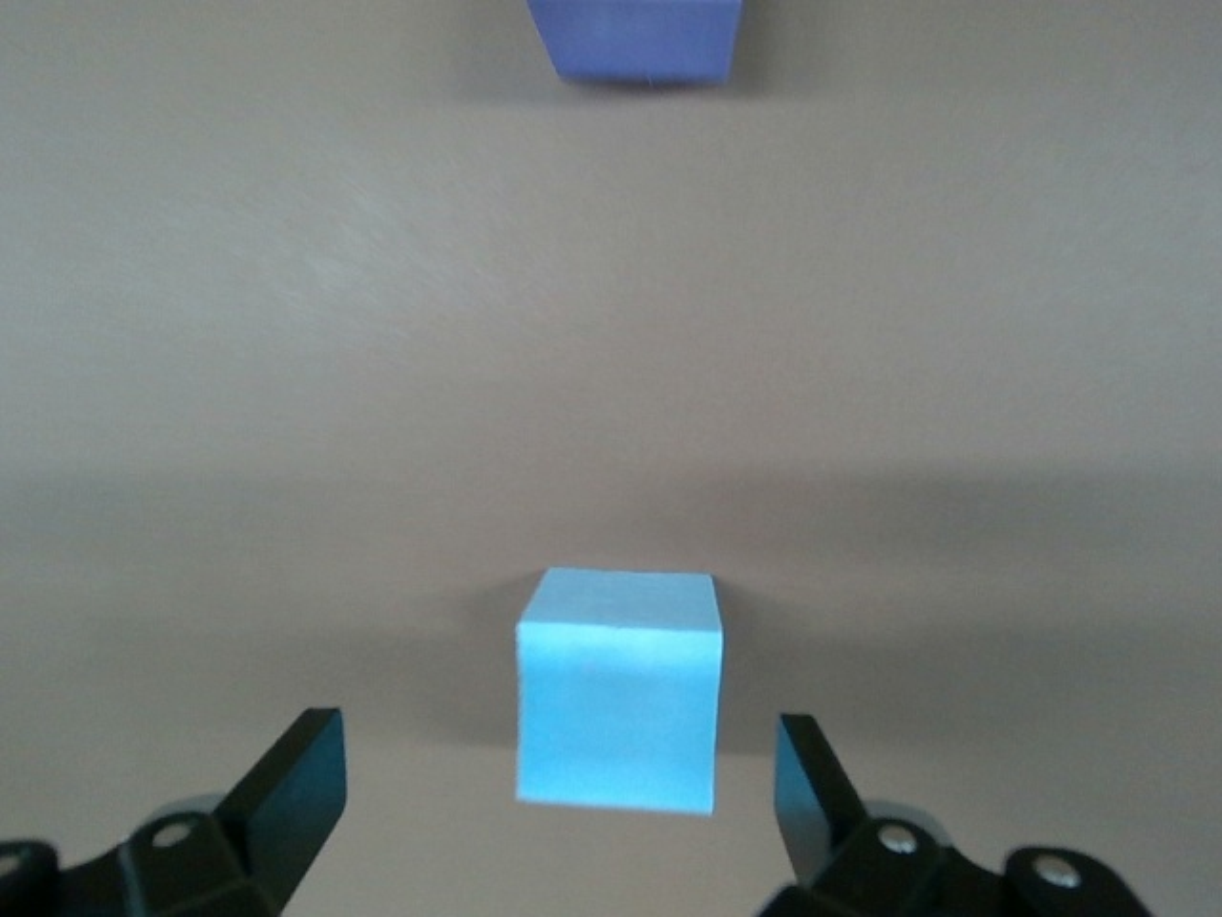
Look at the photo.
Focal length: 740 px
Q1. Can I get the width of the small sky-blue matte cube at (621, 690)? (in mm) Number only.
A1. 59

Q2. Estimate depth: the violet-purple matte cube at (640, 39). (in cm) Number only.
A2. 21.5

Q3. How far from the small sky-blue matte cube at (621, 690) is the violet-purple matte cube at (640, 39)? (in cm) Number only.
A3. 19.0

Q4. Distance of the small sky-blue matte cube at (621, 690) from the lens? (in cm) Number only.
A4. 21.5

